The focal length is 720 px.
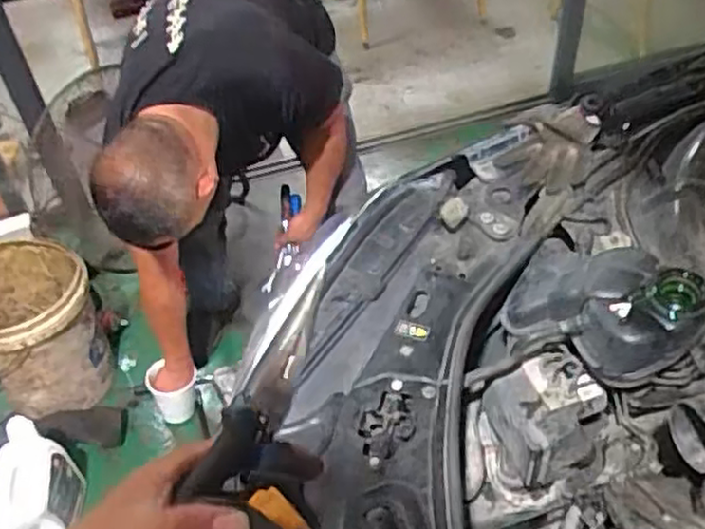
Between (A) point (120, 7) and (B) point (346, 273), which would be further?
(A) point (120, 7)

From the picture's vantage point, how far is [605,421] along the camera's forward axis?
1067 mm

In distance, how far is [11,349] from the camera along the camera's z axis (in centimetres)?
152.4

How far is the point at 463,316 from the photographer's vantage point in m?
0.94

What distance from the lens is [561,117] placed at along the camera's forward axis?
1091 mm

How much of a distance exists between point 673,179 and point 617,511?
47.6 centimetres

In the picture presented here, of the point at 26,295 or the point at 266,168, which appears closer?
the point at 26,295

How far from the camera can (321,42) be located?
1.46 metres

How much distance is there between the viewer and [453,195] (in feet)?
3.66

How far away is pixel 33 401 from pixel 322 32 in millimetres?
1043

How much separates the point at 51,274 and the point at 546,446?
1254mm

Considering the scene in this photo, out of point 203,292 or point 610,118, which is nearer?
point 610,118

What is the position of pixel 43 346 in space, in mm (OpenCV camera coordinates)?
(-659, 174, 1540)

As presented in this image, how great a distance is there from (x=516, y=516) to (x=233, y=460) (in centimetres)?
74.1

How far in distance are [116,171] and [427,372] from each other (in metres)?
0.56

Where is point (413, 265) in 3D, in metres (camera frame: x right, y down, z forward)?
(0.087, 0.001, 1.031)

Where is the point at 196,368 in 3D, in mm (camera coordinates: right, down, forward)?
(-376, 252, 1747)

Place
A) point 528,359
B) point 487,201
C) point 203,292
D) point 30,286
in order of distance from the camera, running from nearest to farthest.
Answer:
1. point 528,359
2. point 487,201
3. point 30,286
4. point 203,292

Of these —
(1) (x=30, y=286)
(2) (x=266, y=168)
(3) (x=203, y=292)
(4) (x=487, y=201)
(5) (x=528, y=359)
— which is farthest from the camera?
(2) (x=266, y=168)

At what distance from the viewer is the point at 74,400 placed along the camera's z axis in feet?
5.62

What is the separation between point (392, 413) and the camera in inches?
34.80

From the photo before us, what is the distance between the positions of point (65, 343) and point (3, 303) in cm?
25.3

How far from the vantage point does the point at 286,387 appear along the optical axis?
1.274ft
